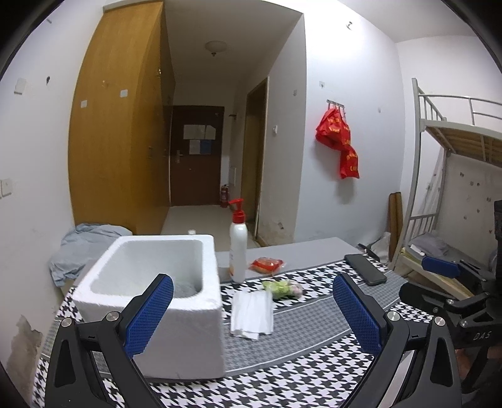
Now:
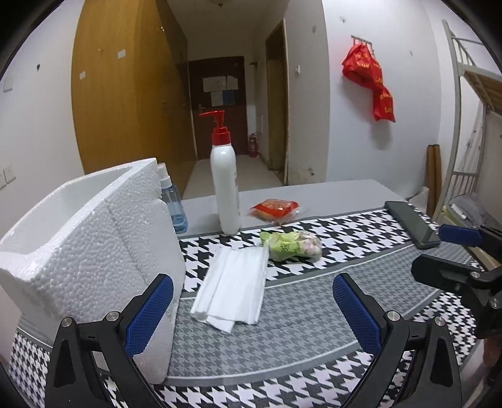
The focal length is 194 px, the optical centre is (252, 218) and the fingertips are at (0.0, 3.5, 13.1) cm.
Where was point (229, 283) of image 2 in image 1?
[250, 312]
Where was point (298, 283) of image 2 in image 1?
[290, 310]
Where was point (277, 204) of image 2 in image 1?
[269, 261]
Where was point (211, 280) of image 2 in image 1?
[238, 311]
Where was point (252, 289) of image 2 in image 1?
[265, 314]
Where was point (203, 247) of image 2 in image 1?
[222, 292]
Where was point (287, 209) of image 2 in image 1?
[276, 265]
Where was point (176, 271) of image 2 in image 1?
[219, 307]
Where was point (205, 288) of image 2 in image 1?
[236, 316]
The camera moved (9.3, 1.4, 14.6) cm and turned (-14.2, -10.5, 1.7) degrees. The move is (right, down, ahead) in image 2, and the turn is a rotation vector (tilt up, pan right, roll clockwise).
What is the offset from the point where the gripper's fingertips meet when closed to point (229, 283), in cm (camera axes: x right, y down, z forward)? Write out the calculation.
In image 1: (250, 312)
Lens distortion: small
Without the rotation = (250, 312) rotated by (14.2, 10.5, -1.7) degrees = (287, 258)
Disparity in x = 287 − 229 = 58 px
Pixels from centre = 287 − 252 = 35 px
Depth = (focal length × move right − pixels from centre × move ahead) ÷ disparity = (194 × 9.3 − 35 × 14.6) ÷ 58 = (1804.2 − 511) ÷ 58 = 1293.2 ÷ 58 = 22.3 cm
Right of the camera ≈ -2.7 cm
Down from the camera ≈ 7.8 cm
Offset = (right, down, depth) − fingertips = (-2.7, 7.8, 22.3) − (0.0, 3.5, 13.1) = (-2.7, 4.3, 9.2) cm
If I closed now, would that point be between the fingertips? no
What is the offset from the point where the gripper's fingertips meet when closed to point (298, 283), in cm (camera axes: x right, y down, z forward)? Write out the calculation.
In image 1: (290, 310)
Lens distortion: too large to triangulate
Depth by eye ≈ 23.2 cm
Right of the camera ≈ 5.8 cm
Down from the camera ≈ 8.3 cm
Offset = (right, down, depth) − fingertips = (5.8, 8.3, 23.2) − (0.0, 3.5, 13.1) = (5.8, 4.8, 10.1) cm
If I closed now, would that point be between the fingertips? no
